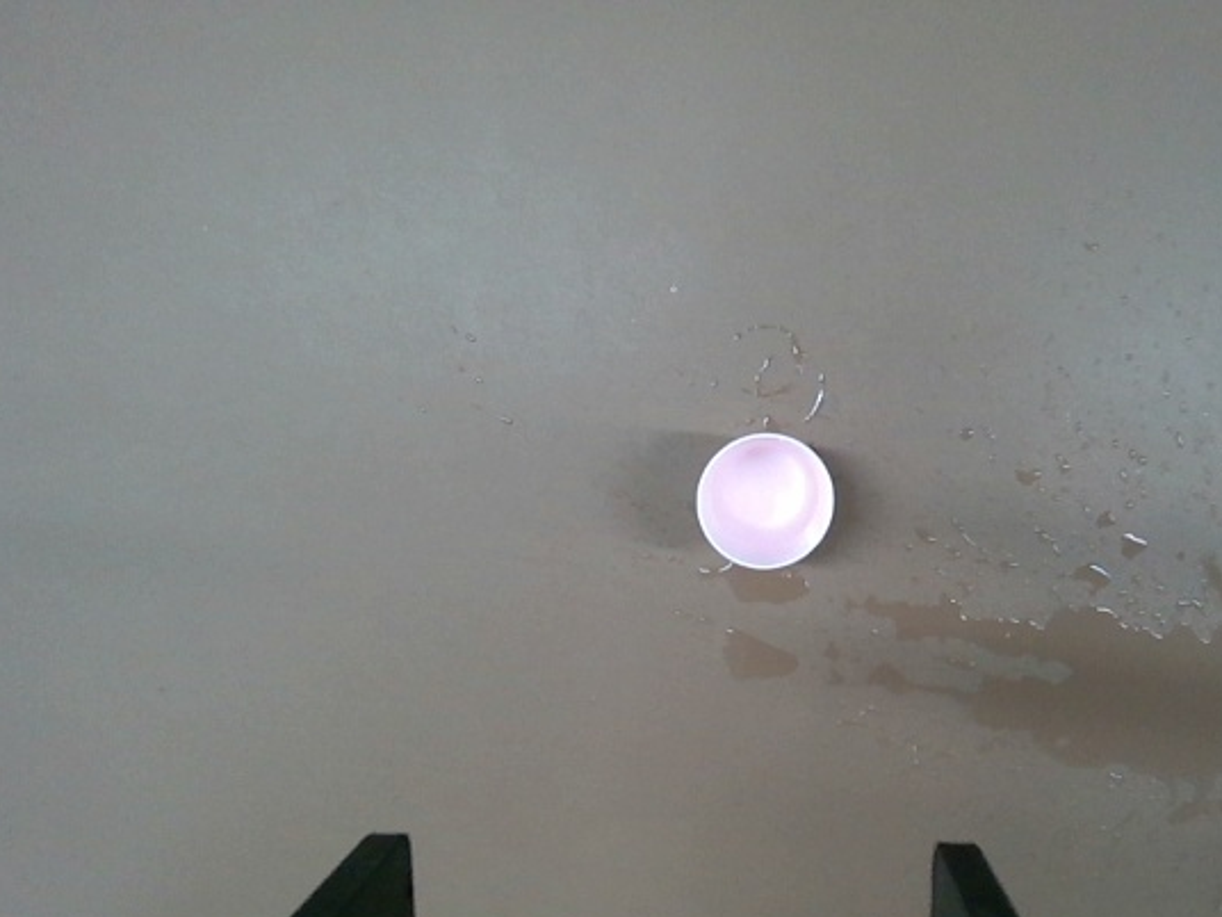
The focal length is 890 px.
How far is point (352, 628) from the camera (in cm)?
60.5
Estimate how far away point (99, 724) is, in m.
0.62
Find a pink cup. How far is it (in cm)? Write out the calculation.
Location: (764, 491)
Endpoints: (698, 501), (833, 501)
Size in the image = 833 - 698 = 135 px
Physical size ≈ 8.1 cm
Depth = focal length · physical size / size in the image = 890 · 8.1 / 135 = 53.4 cm
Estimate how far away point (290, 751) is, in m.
0.62
